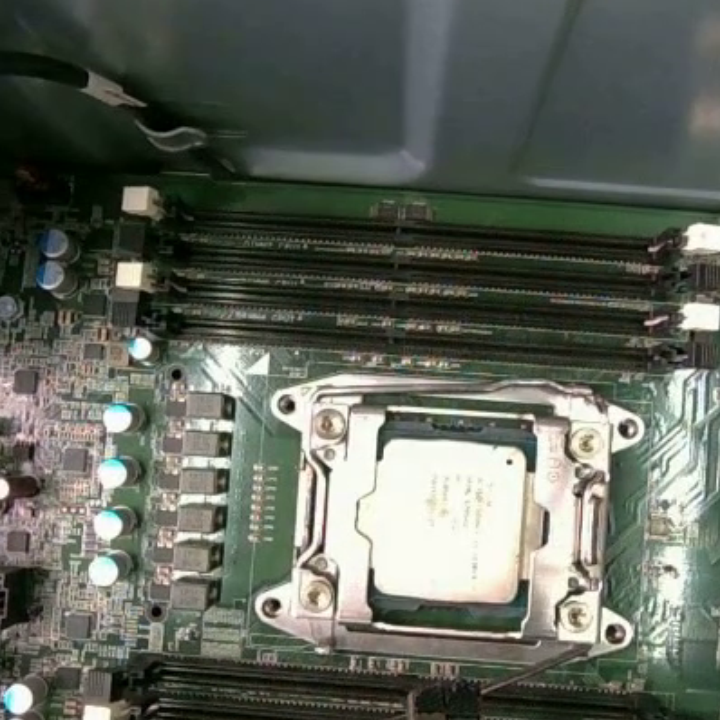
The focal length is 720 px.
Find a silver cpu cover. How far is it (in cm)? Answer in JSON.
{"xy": [453, 496], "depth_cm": 19.0}
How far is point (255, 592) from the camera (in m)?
0.198
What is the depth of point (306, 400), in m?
0.198
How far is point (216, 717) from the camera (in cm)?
19.3
